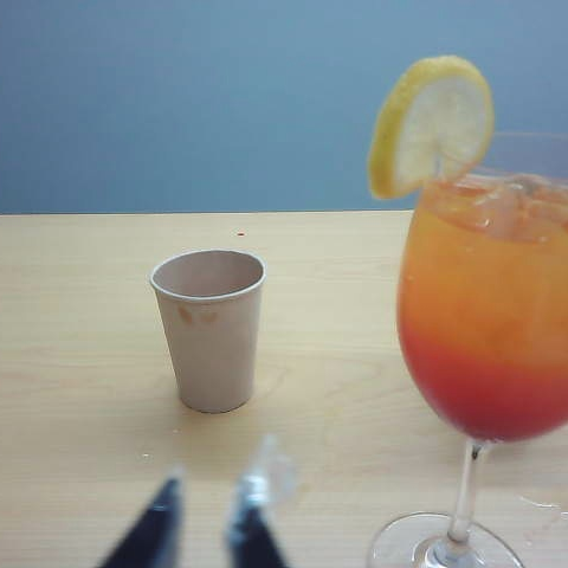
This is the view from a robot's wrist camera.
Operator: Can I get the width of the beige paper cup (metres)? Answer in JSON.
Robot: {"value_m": 0.061}
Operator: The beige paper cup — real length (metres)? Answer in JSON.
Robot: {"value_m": 0.110}
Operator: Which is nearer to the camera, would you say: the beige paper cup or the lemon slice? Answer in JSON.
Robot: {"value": "lemon slice"}
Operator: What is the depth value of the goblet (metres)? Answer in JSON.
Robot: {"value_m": 0.156}
